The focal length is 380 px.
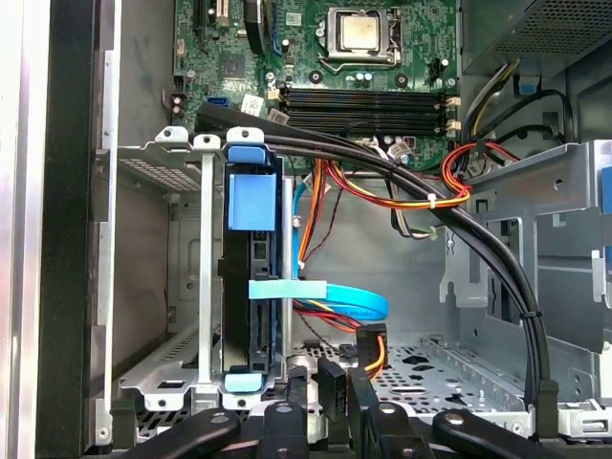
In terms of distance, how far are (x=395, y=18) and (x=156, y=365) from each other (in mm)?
329

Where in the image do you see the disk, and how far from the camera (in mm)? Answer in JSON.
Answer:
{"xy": [235, 325], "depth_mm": 179}

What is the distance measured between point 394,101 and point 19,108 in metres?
0.26

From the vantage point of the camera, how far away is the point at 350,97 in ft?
1.05

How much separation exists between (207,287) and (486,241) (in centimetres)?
16.5

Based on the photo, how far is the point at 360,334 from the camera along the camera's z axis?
0.19 metres

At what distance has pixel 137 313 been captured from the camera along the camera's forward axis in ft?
0.79

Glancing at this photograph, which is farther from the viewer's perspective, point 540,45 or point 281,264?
point 540,45

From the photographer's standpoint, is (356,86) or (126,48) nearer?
(126,48)

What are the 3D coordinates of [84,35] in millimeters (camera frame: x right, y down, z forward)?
(-94, -84, 159)

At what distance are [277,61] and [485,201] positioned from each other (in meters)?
0.21

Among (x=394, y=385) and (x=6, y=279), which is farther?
(x=394, y=385)

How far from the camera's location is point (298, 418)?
0.11 m

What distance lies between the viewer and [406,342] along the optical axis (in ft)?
1.10

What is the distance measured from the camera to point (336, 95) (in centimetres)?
31.9

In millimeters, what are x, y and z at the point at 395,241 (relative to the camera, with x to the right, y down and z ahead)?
(80, 7, 341)

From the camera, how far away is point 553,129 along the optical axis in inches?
13.32

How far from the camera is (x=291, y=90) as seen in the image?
316mm
